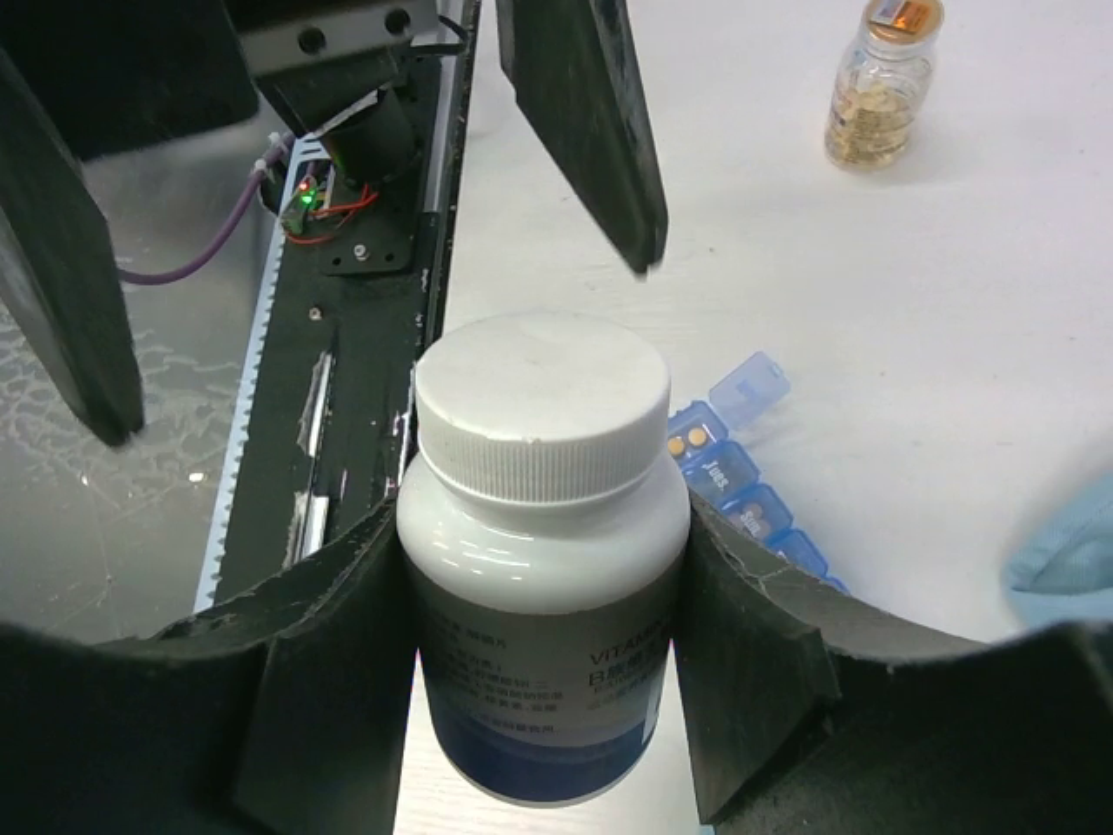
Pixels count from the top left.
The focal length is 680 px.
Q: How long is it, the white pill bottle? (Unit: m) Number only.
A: 0.085
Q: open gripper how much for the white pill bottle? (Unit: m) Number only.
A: 0.043
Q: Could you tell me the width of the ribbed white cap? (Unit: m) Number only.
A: 0.035
